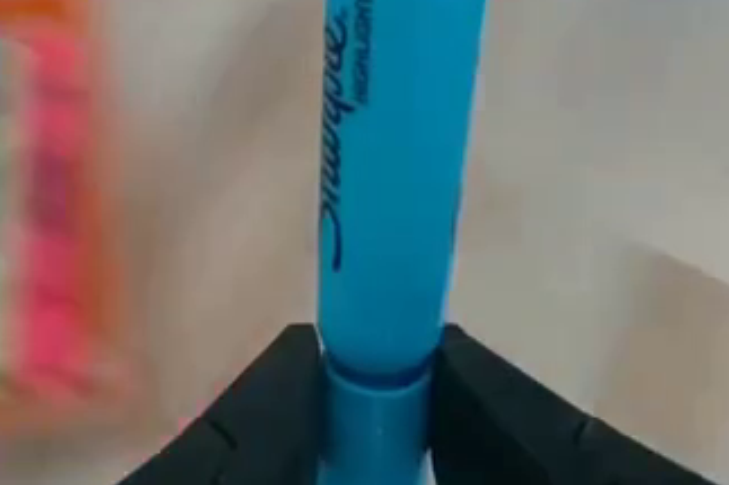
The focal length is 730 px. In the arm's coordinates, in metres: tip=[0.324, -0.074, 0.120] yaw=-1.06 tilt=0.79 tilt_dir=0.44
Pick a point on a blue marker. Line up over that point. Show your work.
Blue marker: pixel (389, 138)
Spot straight below the gripper: (377, 362)
Error right in the picture ~ -0.003 m
Error up in the picture ~ 0.014 m
Picture right, in the arm's axes = (cos(yaw), sin(yaw)) = (cos(-1.06), sin(-1.06)) = (0.489, -0.872)
Picture up, in the arm's axes = (-sin(yaw), cos(yaw)) = (0.872, 0.489)
Move = error right * picture right + error up * picture up = -0.003 * (0.489, -0.872) + 0.014 * (0.872, 0.489) = (0.011, 0.009) m
Target = tip + move = (0.324, -0.074) + (0.011, 0.009) = (0.335, -0.065) m
Distance to move = sqrt(0.011**2 + 0.009**2) = 0.014 m
Lined up already (within 0.02 m)? 0.014 < 0.02, so yes
